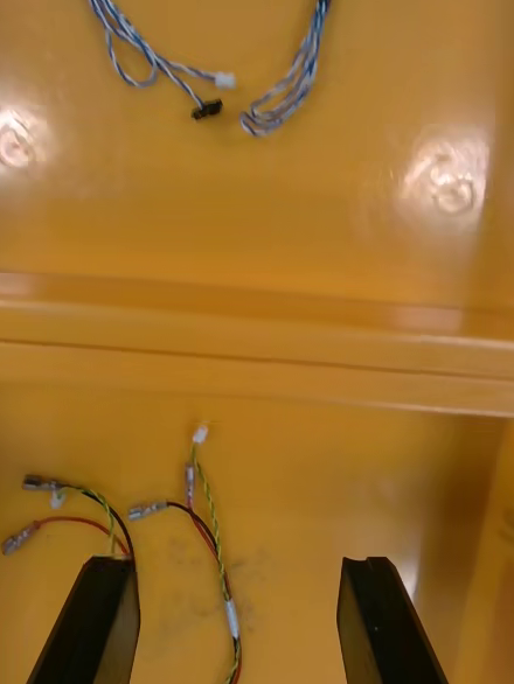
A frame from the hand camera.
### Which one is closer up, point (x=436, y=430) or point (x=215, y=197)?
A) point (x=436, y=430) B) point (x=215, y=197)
B)

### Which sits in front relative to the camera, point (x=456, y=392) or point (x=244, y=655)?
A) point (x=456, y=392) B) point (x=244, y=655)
A)

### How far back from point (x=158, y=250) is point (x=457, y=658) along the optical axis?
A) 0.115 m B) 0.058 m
B)

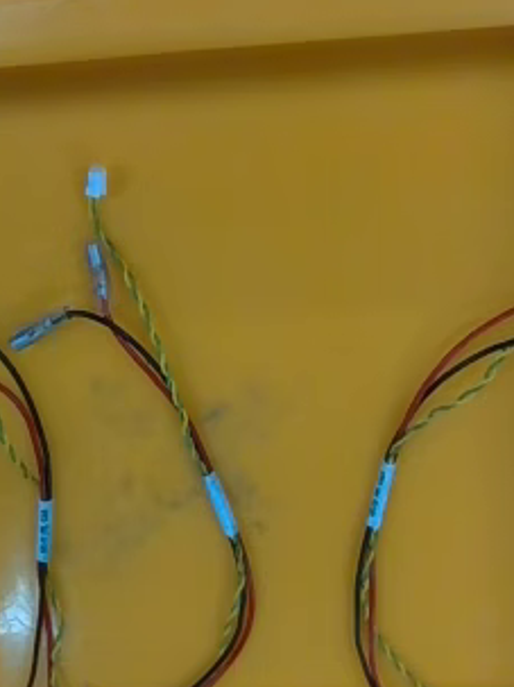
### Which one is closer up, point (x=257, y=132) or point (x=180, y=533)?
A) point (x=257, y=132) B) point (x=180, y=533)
A)

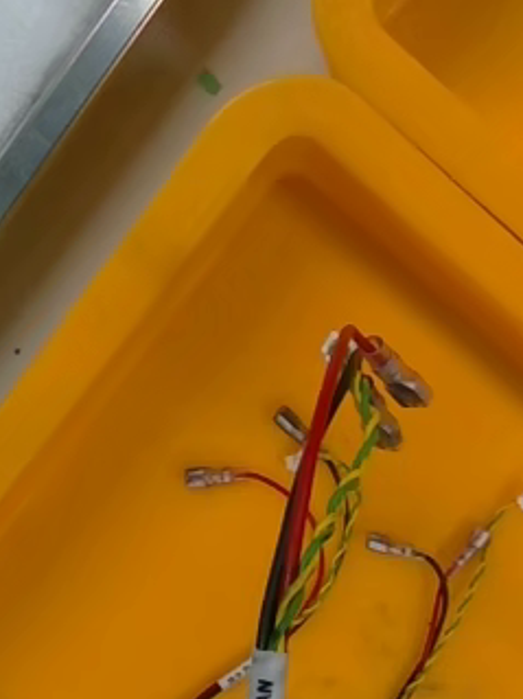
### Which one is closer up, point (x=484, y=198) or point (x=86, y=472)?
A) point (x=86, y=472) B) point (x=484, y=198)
B)

